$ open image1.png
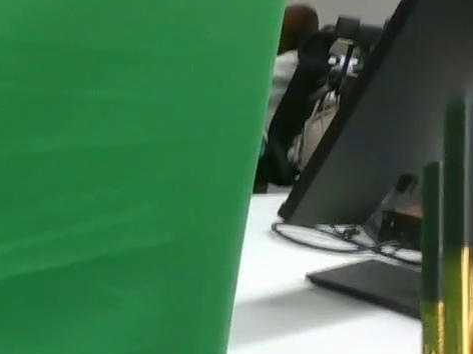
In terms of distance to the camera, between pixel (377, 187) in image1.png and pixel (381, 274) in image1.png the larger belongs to pixel (381, 274) in image1.png.
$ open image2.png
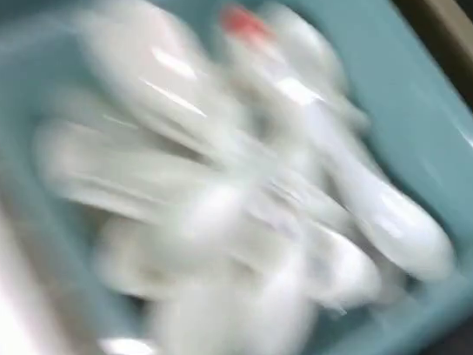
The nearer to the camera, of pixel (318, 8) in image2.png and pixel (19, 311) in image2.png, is pixel (19, 311) in image2.png.
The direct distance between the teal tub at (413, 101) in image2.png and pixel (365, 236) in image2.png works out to 3.1 in.
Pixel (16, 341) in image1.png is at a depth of 13.2 in.
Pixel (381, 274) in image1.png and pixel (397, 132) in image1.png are 10.7 in apart.
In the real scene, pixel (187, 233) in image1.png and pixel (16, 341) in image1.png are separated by 3.7 in, point to point.
